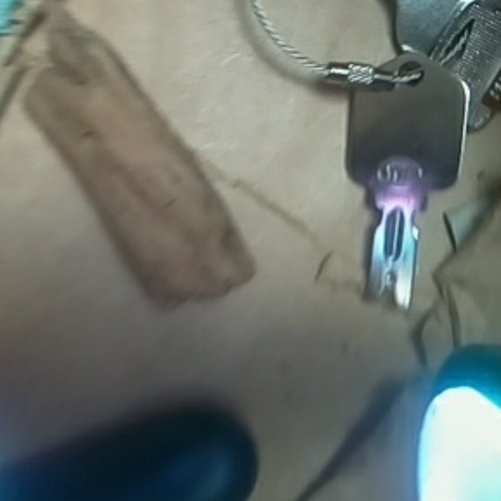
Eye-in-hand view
Which side of the wood chip at (137, 170), left or right in the camera view, faces away from the keys at (411, 75)? Return JSON.
Answer:
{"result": "left"}
Would 'it's to the right of the wood chip at (137, 170)' be a correct hint for locating the keys at (411, 75) in this photo? Return JSON.
Answer:
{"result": "yes"}
